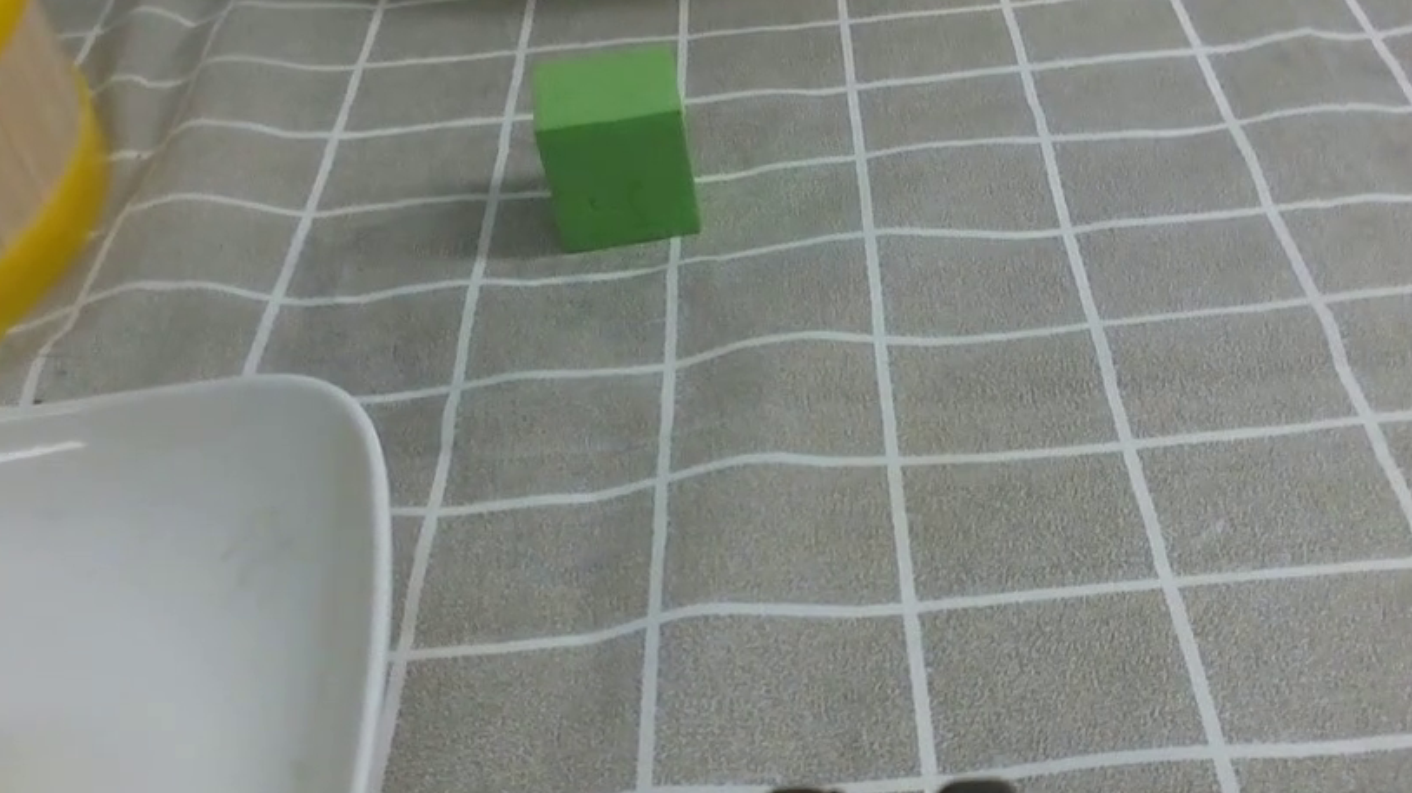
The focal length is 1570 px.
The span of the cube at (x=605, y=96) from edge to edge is 1.4 inches.
